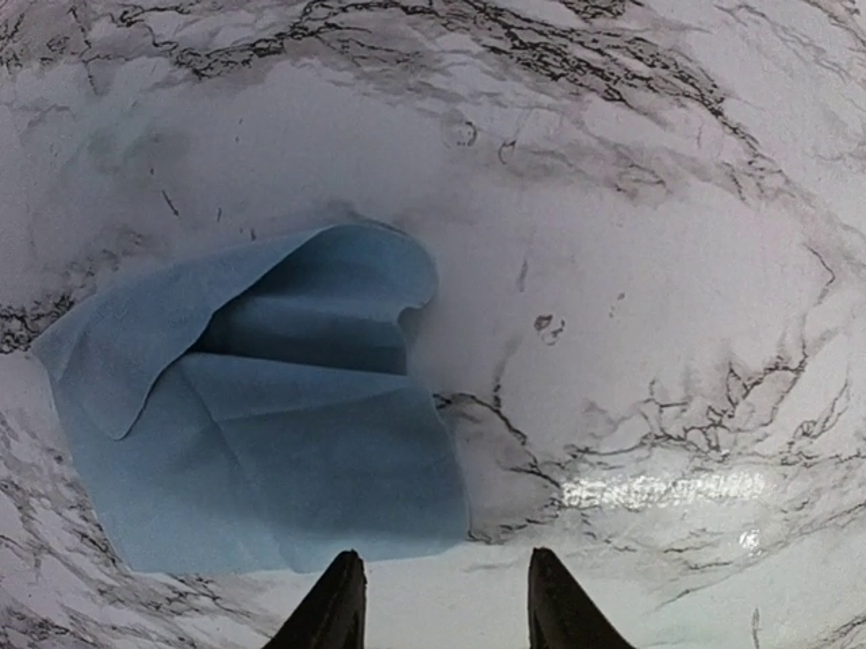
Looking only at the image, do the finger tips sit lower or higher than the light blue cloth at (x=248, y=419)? Lower.
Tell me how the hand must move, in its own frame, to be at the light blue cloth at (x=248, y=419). Left 0.051 metres, up 0.021 metres, forward 0.029 metres.
